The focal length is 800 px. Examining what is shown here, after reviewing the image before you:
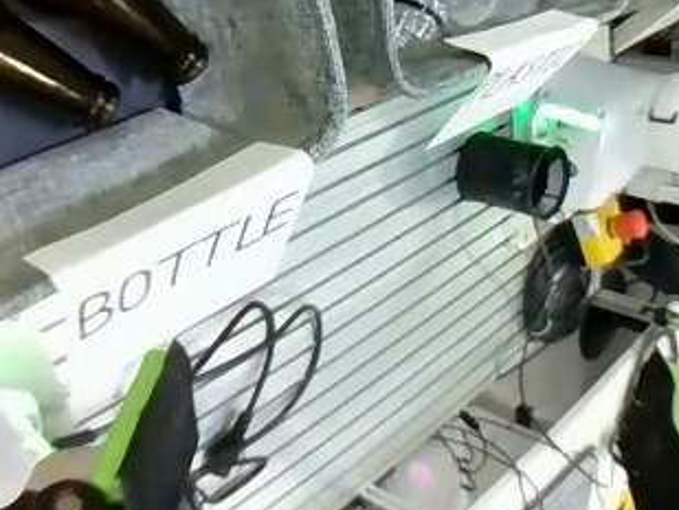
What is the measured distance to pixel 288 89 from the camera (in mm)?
384

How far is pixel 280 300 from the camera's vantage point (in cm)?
66.2

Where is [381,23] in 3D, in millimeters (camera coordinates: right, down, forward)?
(23, -126, 420)

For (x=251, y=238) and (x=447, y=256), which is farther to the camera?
(x=447, y=256)

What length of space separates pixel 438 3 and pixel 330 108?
206 millimetres

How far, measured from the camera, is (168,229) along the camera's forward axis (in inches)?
12.95

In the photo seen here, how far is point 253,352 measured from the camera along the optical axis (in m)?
0.656

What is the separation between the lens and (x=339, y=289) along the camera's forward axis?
715mm

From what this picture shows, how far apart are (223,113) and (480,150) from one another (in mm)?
448

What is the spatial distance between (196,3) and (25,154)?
11.9 cm

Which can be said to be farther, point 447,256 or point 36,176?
point 447,256

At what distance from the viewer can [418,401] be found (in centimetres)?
86.1

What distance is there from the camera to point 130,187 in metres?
0.373

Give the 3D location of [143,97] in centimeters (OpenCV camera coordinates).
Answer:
(-10.4, -8.3, 41.0)

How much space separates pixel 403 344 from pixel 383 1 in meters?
0.461

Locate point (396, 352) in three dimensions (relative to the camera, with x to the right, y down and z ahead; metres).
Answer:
(0.058, 0.100, 0.808)

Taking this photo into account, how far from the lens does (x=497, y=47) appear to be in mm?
493

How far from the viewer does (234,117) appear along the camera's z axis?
1.359 ft

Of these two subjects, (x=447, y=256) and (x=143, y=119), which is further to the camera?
(x=447, y=256)

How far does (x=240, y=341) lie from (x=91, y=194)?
293 millimetres

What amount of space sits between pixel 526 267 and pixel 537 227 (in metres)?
0.051
